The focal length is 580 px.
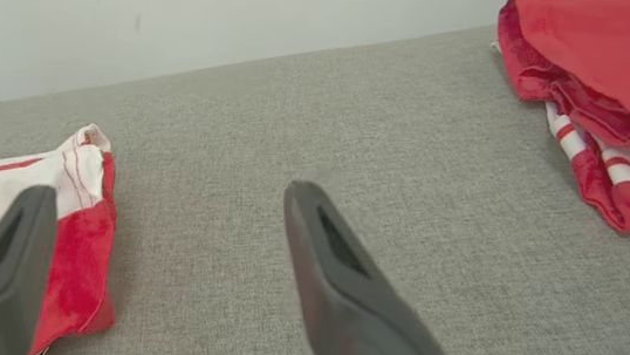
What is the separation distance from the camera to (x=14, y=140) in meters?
0.35

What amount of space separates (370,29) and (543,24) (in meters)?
0.27

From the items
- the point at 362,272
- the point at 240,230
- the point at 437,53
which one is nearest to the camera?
the point at 362,272

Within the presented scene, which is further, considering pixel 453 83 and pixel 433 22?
pixel 433 22

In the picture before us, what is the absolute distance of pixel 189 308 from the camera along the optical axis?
22.2 cm

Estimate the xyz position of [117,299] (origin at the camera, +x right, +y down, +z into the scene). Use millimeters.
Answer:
(-81, 50, 226)

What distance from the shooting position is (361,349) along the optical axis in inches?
3.13

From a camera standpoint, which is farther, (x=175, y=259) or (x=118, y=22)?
(x=118, y=22)

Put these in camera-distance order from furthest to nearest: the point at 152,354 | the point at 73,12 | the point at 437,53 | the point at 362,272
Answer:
1. the point at 73,12
2. the point at 437,53
3. the point at 152,354
4. the point at 362,272

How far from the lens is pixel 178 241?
25.3 cm

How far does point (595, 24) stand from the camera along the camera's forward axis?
0.35 m

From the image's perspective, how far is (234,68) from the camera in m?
0.43

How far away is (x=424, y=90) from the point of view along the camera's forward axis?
364 millimetres

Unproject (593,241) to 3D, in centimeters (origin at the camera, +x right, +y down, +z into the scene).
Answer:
(10.6, 2.5, 24.9)

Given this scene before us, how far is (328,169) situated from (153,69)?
14.39 inches

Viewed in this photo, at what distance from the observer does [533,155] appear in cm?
29.9

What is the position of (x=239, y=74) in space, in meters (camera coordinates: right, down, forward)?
(-0.056, -0.077, 0.424)

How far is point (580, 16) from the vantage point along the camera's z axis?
0.35 metres

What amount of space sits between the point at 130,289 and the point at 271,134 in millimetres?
133

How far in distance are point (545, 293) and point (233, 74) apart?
0.27 metres

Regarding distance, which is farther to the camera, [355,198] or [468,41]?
[468,41]

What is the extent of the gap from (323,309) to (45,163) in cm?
17.3

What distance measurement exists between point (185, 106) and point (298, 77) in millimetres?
80
